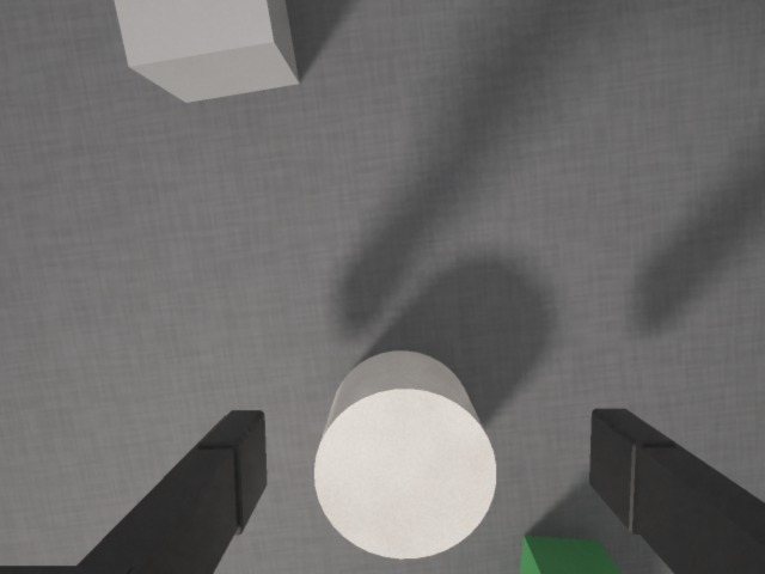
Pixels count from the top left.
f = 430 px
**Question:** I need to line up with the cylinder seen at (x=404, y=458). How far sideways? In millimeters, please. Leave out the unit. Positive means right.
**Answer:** -6

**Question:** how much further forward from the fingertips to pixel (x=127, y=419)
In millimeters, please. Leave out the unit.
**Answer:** 36

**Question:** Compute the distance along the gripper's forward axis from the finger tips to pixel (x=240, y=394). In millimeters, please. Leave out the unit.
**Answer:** 36

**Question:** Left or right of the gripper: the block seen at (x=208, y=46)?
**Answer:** left

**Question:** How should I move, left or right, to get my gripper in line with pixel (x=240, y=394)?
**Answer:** left

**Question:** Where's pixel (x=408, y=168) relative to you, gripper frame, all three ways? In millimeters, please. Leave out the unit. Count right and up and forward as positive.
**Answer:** (-4, 83, 32)

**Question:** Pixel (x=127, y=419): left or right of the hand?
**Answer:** left

